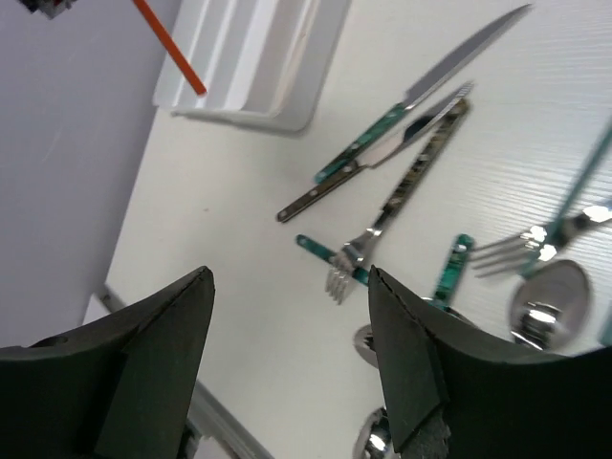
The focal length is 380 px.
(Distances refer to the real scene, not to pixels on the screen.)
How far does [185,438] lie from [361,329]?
1.032 feet

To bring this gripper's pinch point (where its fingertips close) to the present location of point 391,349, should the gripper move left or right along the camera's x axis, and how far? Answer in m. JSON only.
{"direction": "right", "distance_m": 0.031}

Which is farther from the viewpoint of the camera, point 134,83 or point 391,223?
point 134,83

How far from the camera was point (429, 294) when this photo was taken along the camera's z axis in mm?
308

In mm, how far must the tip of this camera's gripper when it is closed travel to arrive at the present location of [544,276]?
200

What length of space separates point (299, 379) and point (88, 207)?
1.772 ft

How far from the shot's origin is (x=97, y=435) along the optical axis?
0.069 m

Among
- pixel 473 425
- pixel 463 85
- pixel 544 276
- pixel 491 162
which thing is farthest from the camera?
pixel 463 85

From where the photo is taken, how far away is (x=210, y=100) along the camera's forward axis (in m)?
0.545

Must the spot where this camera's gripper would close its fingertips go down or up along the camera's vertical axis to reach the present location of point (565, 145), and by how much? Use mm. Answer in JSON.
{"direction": "up", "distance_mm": 80}

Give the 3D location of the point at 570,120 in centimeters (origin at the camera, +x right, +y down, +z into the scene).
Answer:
(18.8, -8.2, 26.3)

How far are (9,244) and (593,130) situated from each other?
787mm

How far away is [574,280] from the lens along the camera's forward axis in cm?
24.3

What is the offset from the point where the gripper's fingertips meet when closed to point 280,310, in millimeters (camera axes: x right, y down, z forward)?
(-22, 66, 262)

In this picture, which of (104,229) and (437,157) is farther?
(104,229)

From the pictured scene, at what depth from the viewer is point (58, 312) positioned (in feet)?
2.300

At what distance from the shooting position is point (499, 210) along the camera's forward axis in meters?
0.284

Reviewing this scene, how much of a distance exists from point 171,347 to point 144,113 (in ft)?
2.351

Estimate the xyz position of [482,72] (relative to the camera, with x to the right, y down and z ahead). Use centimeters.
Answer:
(14.7, -13.6, 31.0)

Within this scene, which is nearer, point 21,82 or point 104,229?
point 21,82

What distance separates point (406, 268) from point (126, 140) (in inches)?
23.85

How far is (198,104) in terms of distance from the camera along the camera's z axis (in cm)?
58.3

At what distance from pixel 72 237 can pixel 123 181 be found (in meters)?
0.139

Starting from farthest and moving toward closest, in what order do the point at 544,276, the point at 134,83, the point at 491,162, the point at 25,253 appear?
the point at 134,83
the point at 25,253
the point at 491,162
the point at 544,276

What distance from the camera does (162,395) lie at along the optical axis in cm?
9.6

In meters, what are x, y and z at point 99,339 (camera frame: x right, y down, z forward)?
(-0.042, 0.021, 0.076)

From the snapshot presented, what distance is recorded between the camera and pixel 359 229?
363 millimetres
